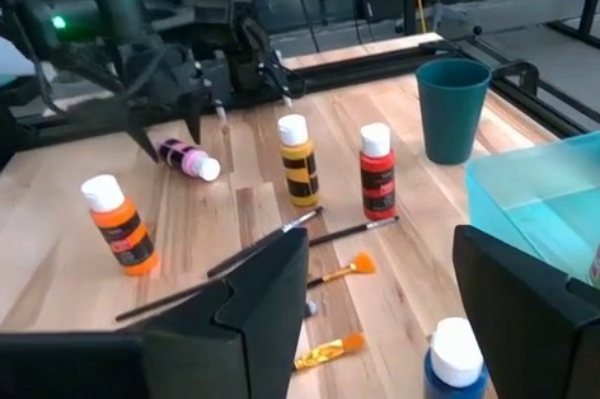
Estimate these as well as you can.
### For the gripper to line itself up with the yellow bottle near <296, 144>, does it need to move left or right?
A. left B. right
A

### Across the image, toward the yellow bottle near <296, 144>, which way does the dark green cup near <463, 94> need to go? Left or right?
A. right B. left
B

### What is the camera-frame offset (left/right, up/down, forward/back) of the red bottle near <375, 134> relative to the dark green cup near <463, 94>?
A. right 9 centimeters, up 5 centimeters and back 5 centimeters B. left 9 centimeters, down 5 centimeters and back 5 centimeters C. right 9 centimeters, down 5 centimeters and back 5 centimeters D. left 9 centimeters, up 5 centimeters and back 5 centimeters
B

